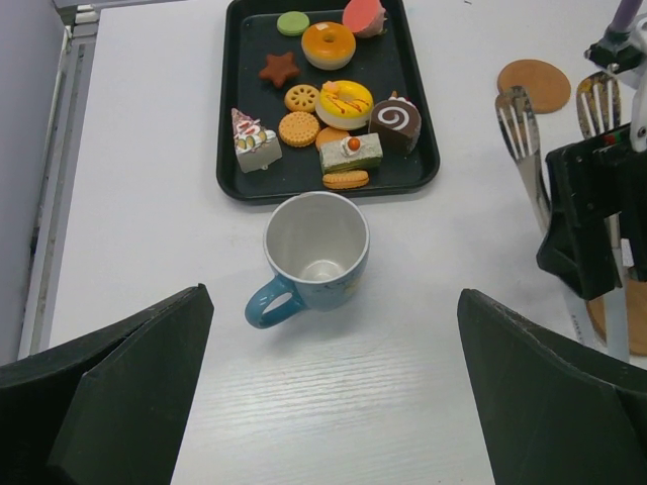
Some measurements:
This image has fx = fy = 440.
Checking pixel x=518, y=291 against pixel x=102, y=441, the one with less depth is pixel x=102, y=441.
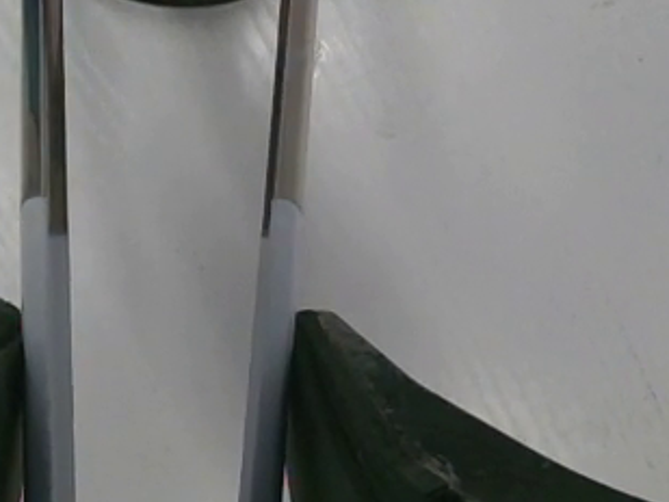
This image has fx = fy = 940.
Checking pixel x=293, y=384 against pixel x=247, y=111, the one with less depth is pixel x=293, y=384.
